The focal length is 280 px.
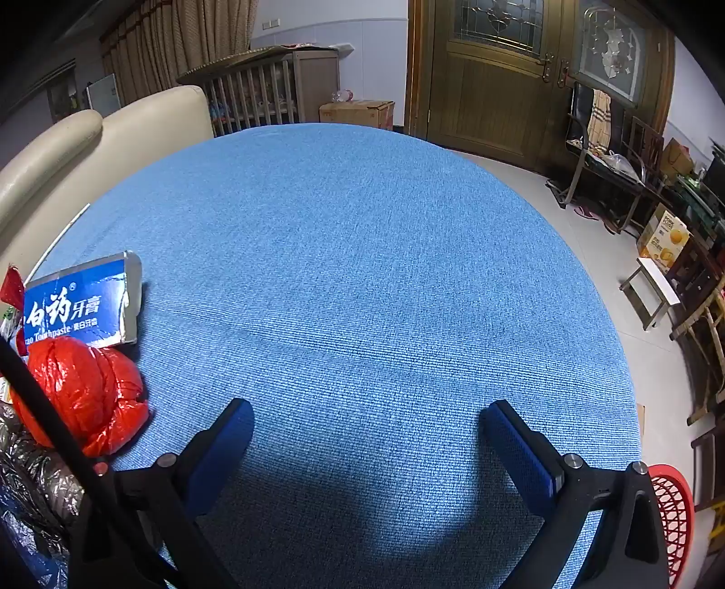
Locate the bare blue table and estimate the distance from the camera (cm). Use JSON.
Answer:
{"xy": [363, 249], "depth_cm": 17.2}

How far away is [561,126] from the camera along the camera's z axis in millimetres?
1387

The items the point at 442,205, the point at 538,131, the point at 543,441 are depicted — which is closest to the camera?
the point at 543,441

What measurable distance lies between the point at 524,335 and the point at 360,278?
9.6 cm

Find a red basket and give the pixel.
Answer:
[675,515]

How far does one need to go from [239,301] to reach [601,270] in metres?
1.658

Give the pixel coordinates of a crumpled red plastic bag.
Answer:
[86,393]

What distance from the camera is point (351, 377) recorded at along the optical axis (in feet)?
0.394

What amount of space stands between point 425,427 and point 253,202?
22.3 cm

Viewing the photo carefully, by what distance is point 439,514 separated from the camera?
0.084 meters

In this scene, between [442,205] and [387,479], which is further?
[442,205]

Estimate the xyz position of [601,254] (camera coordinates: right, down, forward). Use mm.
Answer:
(1369, -376, 1163)

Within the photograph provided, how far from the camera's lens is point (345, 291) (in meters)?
0.150

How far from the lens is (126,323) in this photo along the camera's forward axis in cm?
12.2

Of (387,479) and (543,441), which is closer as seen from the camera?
(543,441)

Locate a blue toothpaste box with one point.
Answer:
[81, 308]

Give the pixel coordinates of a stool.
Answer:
(659, 281)

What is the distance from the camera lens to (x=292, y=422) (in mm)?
107

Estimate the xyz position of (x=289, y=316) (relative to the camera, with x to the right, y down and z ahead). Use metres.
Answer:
(-0.040, -0.001, 0.140)

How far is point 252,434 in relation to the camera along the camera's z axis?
0.102 meters

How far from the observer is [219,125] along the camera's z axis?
1.536 m

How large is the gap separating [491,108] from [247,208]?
2306 mm
